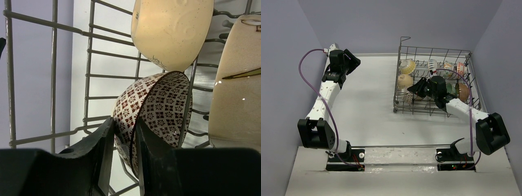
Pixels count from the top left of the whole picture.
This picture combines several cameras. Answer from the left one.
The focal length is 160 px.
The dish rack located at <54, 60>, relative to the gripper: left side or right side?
Left
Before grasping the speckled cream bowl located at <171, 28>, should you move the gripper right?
Yep
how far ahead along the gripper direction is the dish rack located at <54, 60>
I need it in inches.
Approximately 2.2 inches
